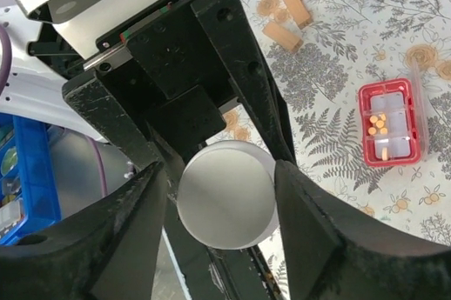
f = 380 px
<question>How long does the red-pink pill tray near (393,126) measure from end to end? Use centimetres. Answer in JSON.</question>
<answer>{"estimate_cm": 11.5}</answer>
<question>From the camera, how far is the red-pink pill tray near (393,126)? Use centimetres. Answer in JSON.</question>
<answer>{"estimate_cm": 49.0}</answer>
